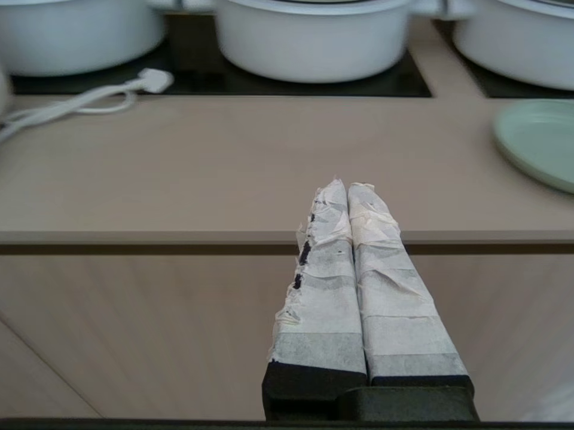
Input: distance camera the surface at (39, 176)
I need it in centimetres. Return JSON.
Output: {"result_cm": 45.5}
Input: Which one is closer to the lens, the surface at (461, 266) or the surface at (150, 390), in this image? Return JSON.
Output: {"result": "surface at (461, 266)"}
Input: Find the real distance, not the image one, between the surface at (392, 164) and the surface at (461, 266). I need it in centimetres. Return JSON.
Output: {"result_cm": 14.0}
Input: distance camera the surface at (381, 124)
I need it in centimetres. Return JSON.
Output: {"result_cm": 51.8}
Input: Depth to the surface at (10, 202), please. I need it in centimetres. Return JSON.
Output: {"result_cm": 42.6}
